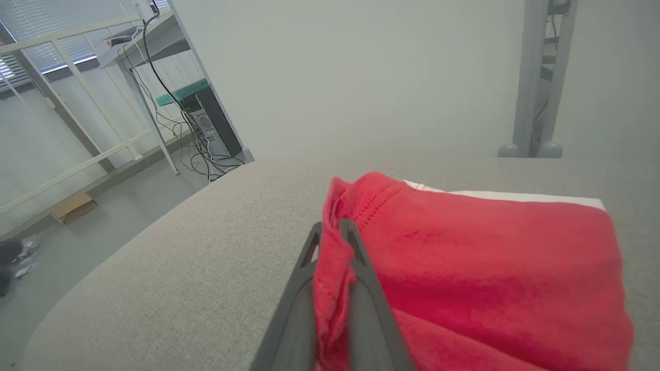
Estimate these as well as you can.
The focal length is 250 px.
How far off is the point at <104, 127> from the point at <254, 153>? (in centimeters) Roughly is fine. 197cm
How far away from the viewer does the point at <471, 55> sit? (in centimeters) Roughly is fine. 49cm
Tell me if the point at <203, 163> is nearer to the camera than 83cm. no
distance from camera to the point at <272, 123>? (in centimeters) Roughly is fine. 91cm
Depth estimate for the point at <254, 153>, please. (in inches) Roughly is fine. 43in
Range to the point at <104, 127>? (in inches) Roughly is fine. 83in
